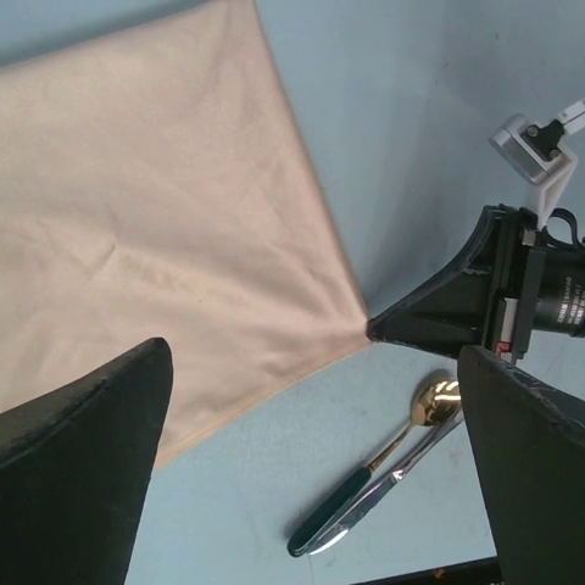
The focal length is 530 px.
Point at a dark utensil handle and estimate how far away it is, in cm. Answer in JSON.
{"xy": [338, 500], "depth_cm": 40.2}
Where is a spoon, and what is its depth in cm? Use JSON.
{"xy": [438, 401], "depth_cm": 42.9}
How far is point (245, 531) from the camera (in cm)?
37.8
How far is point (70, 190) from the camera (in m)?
0.293
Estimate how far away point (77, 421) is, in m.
0.093
